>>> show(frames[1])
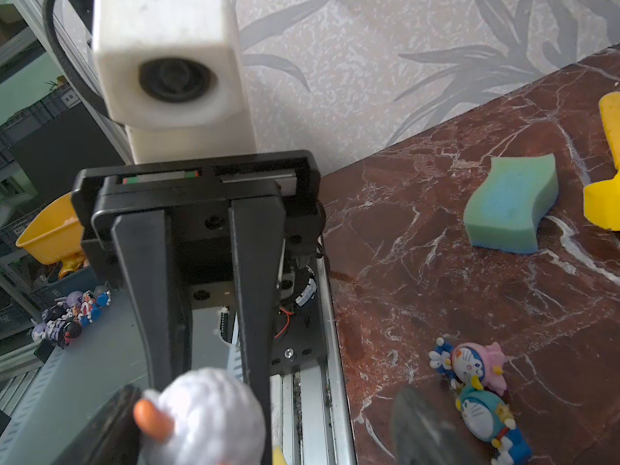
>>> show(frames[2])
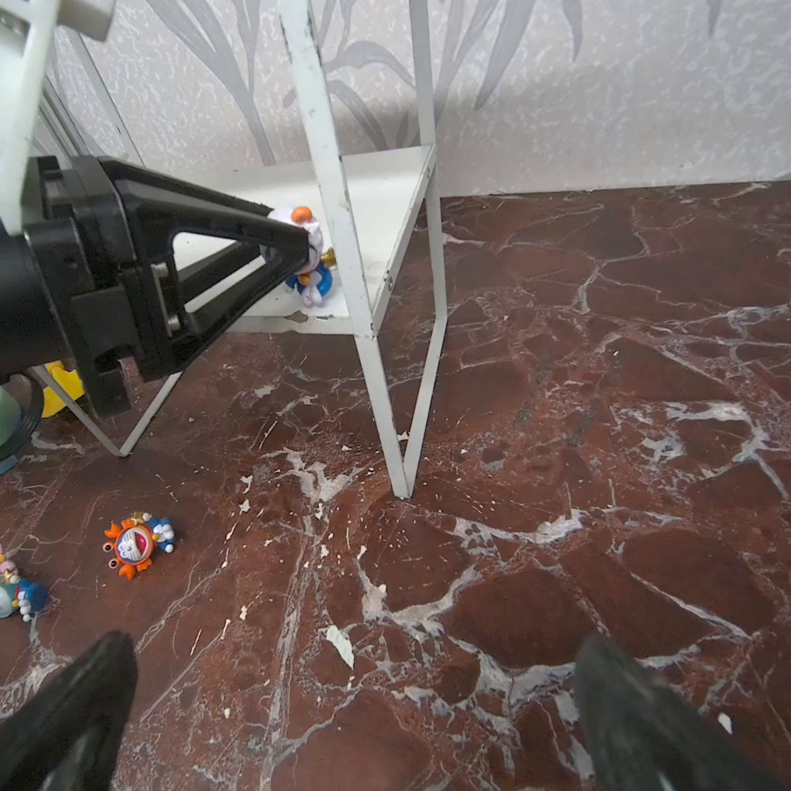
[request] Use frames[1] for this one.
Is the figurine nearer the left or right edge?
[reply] right
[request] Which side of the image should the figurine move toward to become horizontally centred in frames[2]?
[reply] right
